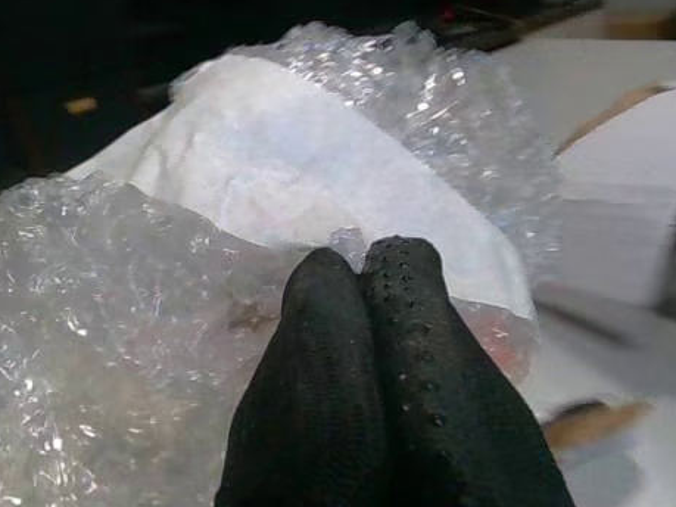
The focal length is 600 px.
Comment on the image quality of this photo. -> Somewhat blurry, with bright glare on the plastic
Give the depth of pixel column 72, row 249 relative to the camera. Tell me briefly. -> Around 0.109 meters.
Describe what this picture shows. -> Two black gripper fingers are held close together in front of shiny, clear, crinkly plastic wrapping and a white sheet of soft-looking material, with a pale surface on the right.
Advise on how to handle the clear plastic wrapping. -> Pinch a loose fold gently and lift slowly so it doesn't tear or snag.
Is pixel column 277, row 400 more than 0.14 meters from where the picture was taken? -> Nope
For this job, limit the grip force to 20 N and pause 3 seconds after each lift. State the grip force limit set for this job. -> The grip force limit is 20 N.
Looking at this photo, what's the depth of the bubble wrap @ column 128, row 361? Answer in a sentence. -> I'd say 0.107 meters.
